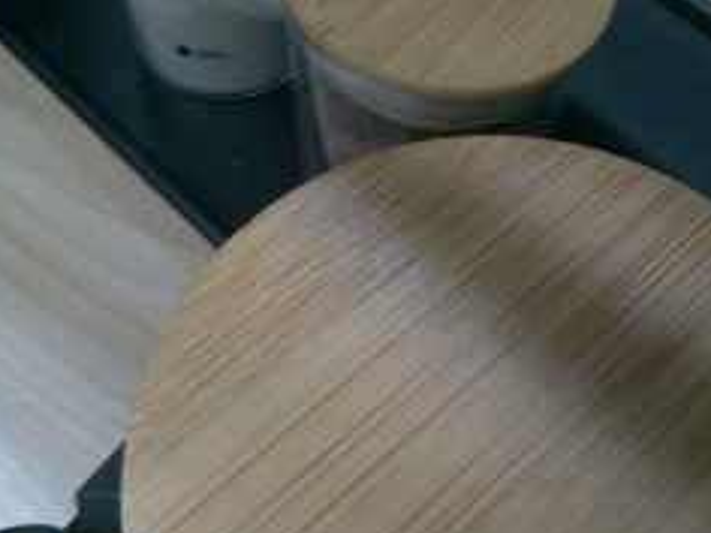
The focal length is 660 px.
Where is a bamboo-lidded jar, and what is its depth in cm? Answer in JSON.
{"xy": [420, 67], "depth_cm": 11.9}
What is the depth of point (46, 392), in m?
0.193
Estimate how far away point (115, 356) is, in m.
0.198
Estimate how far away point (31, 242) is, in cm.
20.9
